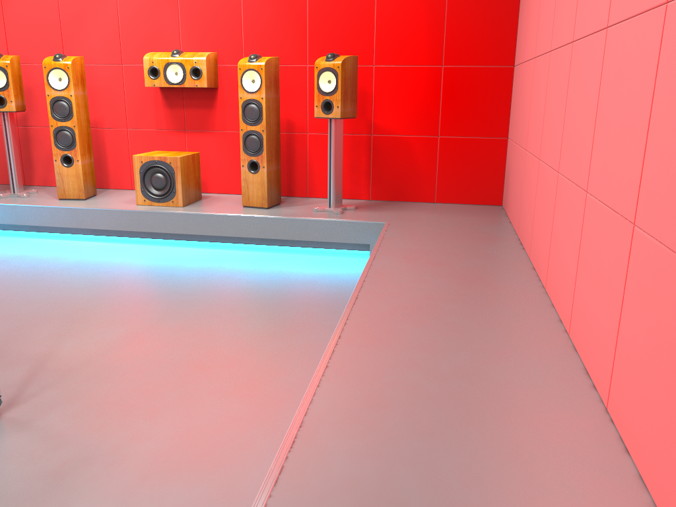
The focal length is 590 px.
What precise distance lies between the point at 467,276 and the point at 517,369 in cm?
94

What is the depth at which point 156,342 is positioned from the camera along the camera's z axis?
8.31ft

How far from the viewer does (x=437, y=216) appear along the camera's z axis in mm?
4001

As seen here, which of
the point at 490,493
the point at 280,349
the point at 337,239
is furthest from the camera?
the point at 337,239

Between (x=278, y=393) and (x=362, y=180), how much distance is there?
2.68m

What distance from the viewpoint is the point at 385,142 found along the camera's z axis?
4.43 meters

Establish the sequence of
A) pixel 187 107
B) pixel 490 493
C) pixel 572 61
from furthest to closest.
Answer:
pixel 187 107 > pixel 572 61 > pixel 490 493

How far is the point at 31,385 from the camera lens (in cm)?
215

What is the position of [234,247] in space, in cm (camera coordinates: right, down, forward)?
(-73, -4, 411)

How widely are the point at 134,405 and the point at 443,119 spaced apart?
3.12m

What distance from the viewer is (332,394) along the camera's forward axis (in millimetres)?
1611

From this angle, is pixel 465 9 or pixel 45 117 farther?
pixel 45 117

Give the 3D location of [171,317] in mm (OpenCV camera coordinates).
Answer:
(-797, 309, 2812)

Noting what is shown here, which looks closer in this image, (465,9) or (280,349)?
(280,349)

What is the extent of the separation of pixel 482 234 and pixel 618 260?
199 centimetres

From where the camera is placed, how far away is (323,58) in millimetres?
3887

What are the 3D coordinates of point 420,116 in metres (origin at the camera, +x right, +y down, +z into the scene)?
(0.61, -1.01, 4.33)

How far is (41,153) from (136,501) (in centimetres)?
421

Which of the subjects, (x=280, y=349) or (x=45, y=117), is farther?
(x=45, y=117)

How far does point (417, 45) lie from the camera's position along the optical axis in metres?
4.21

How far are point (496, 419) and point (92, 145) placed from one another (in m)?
4.00

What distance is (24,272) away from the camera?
11.4 ft

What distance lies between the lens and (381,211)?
413 centimetres
